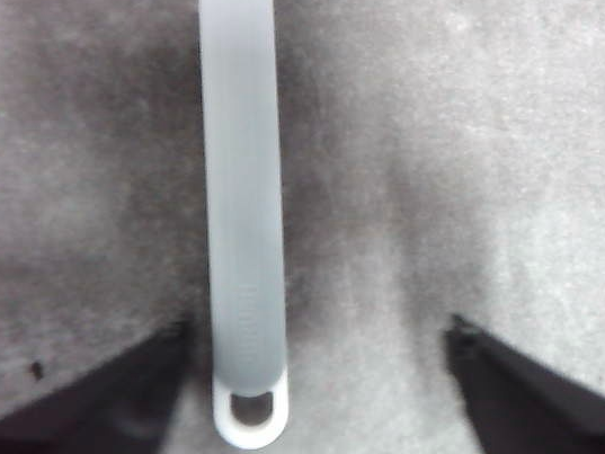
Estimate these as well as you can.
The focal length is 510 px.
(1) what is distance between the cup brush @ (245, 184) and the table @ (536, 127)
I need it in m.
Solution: 0.104
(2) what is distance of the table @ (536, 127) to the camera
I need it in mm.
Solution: 169
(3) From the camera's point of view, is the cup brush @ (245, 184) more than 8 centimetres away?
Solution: Yes.
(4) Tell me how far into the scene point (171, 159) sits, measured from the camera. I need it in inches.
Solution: 5.5
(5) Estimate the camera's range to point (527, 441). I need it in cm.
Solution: 9.3
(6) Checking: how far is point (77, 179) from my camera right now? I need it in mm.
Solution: 134
